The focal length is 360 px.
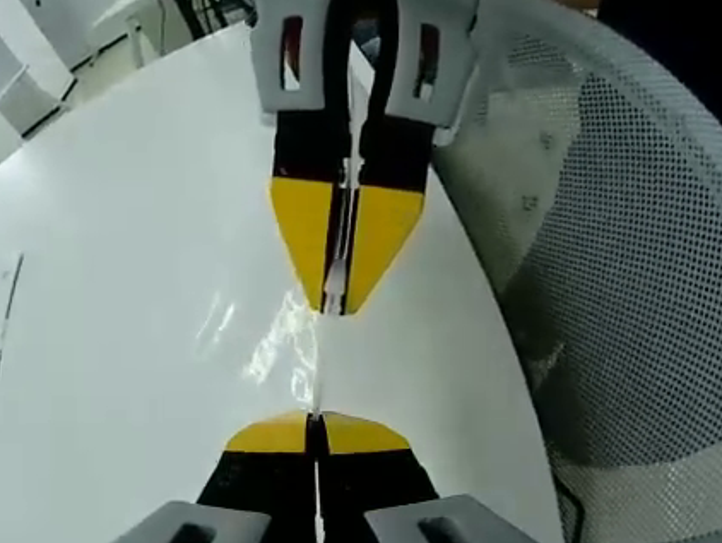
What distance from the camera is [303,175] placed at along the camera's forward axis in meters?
0.128

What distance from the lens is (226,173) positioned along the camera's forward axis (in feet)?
1.172

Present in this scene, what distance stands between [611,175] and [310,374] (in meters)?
0.239

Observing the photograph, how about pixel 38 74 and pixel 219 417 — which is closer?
pixel 219 417

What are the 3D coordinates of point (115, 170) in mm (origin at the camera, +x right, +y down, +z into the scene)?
(-345, -140, 411)

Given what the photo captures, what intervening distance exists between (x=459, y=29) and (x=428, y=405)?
0.689 feet

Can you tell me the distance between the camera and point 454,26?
0.333ft

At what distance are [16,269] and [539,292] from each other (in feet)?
2.175

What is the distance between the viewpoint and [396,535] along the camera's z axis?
56 mm

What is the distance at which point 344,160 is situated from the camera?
0.423 feet

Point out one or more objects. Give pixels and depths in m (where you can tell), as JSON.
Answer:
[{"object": "clear plastic zip bag", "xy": [296, 346]}, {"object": "white table", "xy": [112, 346], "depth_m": 0.279}, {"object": "grey mesh office chair", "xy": [642, 295]}]

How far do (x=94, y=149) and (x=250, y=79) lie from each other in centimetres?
29.9

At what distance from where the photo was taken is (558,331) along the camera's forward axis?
0.229m

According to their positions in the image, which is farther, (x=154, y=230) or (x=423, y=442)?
(x=154, y=230)

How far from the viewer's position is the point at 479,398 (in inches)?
8.72

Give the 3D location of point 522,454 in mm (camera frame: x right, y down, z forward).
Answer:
(109, 120, 198)

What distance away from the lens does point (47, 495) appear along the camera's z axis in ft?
0.670

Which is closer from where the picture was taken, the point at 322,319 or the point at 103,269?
the point at 322,319
